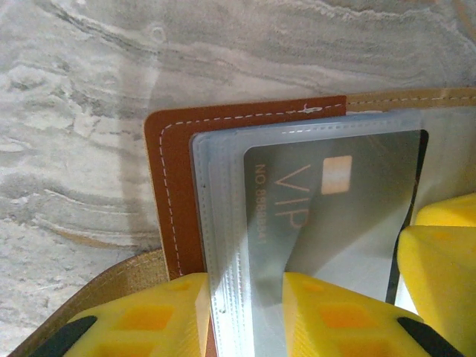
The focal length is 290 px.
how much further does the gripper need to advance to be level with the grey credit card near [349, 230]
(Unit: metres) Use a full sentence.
Looking down the gripper's axis, the fingertips are behind the grey credit card near [349, 230] by 0.006 m.
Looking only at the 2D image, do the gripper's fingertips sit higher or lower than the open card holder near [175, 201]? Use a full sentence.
In the 2D image, the gripper's fingertips appear lower than the open card holder near [175, 201].
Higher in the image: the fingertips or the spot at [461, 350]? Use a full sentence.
The fingertips are higher in the image.
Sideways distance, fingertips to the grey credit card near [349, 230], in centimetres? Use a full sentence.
To line the gripper up with the grey credit card near [349, 230], it needs to move 3.2 cm to the right.
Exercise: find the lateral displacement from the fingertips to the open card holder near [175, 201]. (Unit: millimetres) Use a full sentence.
The left/right displacement of the open card holder near [175, 201] relative to the tool tip is 20 mm to the left.
